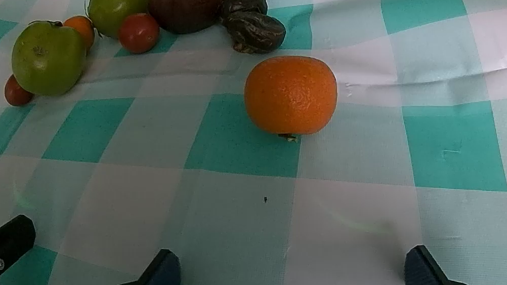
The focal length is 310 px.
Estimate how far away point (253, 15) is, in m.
0.169
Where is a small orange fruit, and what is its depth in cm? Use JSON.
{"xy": [290, 94], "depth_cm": 11.4}
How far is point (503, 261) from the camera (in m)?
0.098
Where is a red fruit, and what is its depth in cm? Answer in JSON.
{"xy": [138, 34], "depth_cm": 18.1}
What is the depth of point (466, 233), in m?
0.107
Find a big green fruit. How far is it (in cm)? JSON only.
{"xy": [48, 55], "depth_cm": 14.1}
